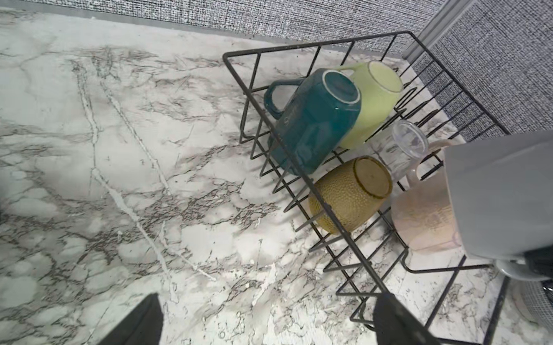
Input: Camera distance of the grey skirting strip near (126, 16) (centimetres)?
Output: The camera is 40.5 centimetres from the grey skirting strip near (126, 16).
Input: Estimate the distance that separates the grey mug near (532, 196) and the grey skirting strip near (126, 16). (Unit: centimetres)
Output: It's about 53.4 centimetres.
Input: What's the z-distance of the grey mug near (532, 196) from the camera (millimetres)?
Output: Maybe 159 millimetres.
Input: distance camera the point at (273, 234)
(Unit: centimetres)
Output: The point at (273, 234) sits about 31.9 centimetres away.
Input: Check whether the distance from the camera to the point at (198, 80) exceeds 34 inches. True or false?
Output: false
